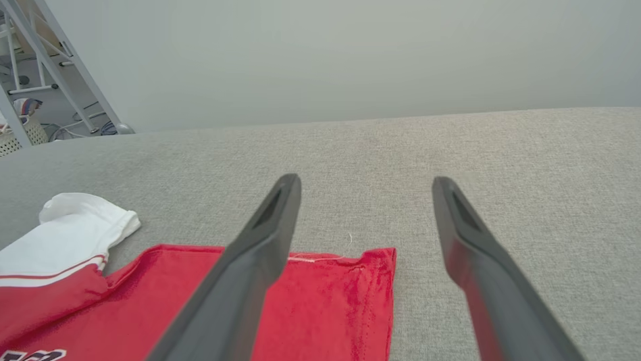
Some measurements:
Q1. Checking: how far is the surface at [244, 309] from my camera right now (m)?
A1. 0.070 m

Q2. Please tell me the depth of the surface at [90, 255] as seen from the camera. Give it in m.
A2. 0.323 m

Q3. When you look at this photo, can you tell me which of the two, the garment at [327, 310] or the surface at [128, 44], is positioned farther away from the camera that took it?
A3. the surface at [128, 44]

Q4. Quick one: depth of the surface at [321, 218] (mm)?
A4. 302 mm

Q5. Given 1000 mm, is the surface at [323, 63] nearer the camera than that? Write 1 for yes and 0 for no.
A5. 1

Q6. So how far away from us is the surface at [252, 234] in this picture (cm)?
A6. 8.4 cm

